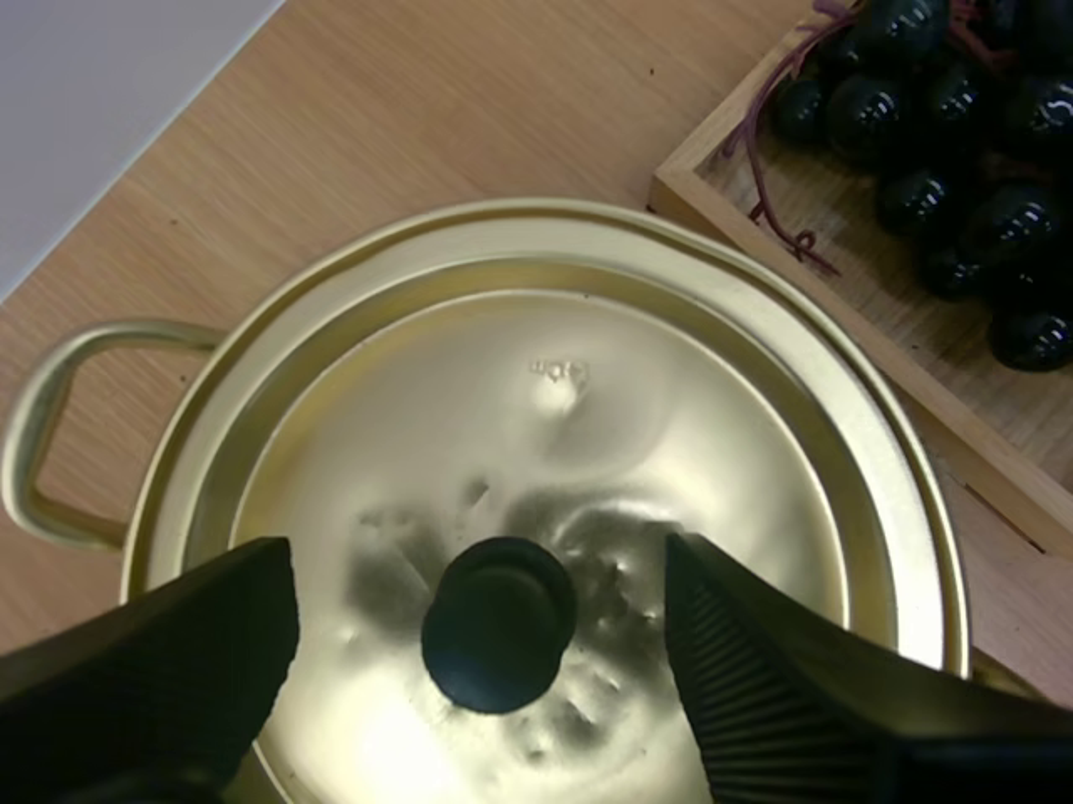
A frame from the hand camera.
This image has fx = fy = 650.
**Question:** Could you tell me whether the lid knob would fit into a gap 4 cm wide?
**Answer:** Yep

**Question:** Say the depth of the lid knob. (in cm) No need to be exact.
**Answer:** I'd estimate 11 cm.

